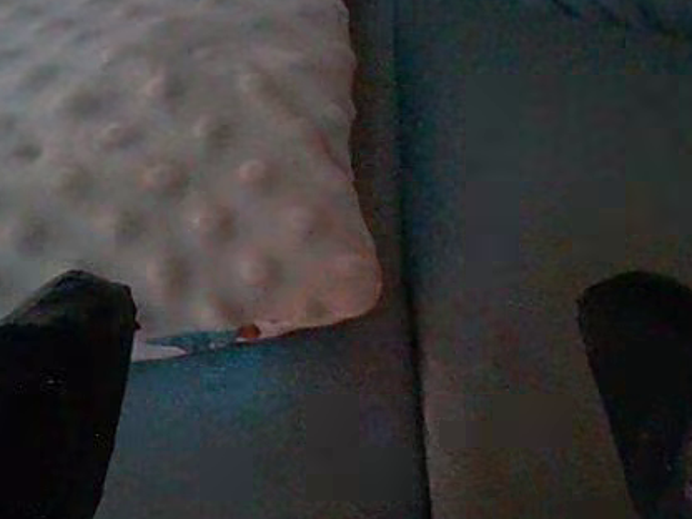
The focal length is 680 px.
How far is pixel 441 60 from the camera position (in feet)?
0.890

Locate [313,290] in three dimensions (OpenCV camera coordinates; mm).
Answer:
(-9, 9, 192)

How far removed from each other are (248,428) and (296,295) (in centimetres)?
4.9

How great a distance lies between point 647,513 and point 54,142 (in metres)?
0.171

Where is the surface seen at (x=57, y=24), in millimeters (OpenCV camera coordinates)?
(-96, -79, 218)

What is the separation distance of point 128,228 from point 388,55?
140 millimetres

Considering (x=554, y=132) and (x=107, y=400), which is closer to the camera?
(x=107, y=400)

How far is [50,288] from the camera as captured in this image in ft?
0.307

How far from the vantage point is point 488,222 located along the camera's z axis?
23.5 centimetres

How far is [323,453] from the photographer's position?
213 mm

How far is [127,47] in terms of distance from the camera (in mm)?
204

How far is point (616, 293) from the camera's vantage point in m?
0.096

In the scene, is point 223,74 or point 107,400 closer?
point 107,400

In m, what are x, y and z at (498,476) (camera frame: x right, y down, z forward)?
(0.048, 0.069, 0.216)

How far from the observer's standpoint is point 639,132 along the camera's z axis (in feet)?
0.812

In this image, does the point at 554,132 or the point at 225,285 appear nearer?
the point at 225,285

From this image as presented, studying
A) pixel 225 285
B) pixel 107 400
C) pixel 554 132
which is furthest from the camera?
pixel 554 132

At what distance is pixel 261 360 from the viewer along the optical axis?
0.209 metres

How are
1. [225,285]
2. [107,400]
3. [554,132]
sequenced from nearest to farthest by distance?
[107,400] → [225,285] → [554,132]

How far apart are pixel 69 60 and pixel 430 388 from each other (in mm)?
155

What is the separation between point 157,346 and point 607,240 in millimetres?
150

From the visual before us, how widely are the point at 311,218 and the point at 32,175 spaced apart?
8.0cm

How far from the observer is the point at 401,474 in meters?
0.219
